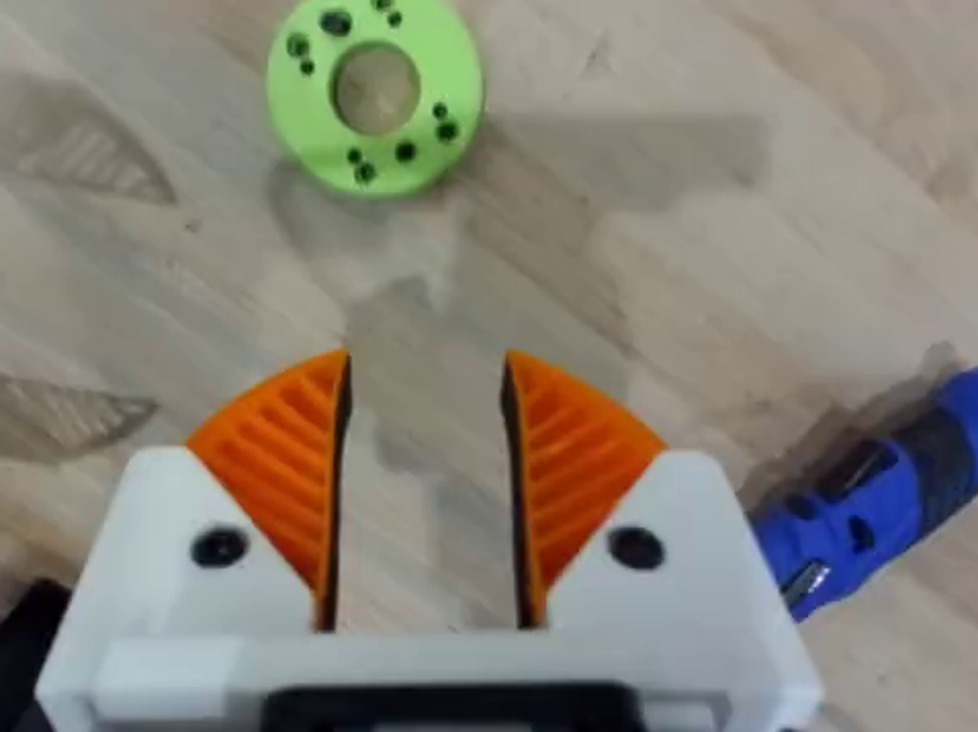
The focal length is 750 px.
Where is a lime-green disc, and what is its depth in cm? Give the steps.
Position in the image: (391, 162)
Opposite edges: (269, 97), (481, 97)
Span in pixels = 481 - 269 = 212 px
Actual span ≈ 8.7 cm
Depth = focal length * actual span / span in pixels = 750 * 8.7 / 212 = 30.8 cm
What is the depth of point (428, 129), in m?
0.309
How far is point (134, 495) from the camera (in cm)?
15.0
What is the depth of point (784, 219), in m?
0.334
